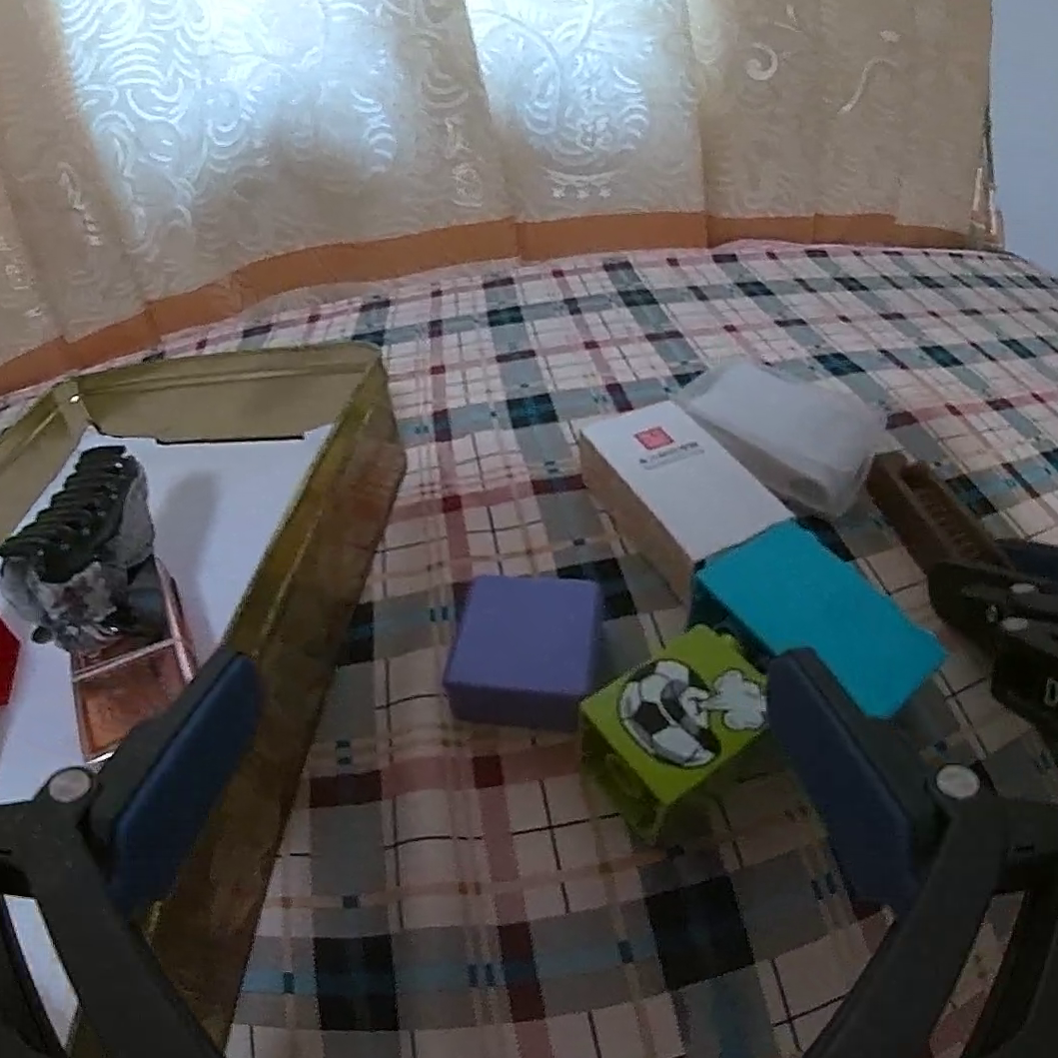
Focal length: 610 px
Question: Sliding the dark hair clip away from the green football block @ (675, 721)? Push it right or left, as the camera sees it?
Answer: Left.

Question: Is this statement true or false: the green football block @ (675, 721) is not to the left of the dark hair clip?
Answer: True.

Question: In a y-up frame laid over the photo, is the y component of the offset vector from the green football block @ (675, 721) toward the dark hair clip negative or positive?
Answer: Positive.

